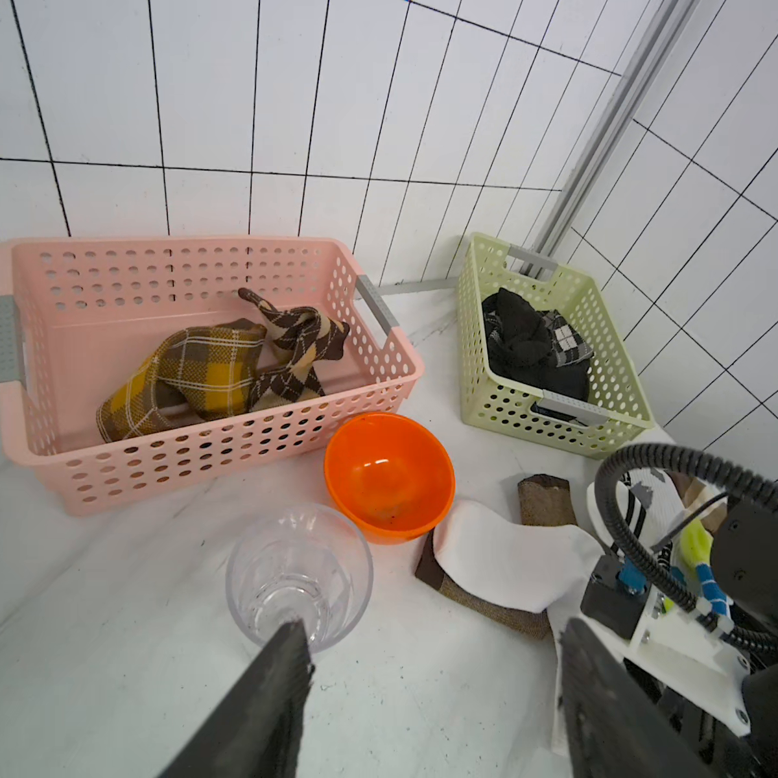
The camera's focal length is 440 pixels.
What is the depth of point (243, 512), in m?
0.350
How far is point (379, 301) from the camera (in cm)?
44.8
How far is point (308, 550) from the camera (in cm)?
30.4
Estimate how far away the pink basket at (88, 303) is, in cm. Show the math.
Real span ≈ 22.3 cm
Edges: (201, 237), (217, 475)
Span in the image = sqrt((217 - 201)^2 + (475 - 237)^2) = 239 px
Distance from the camera = focal length * real span / span in the image = 440 * 22.3 / 239 = 41.1 cm
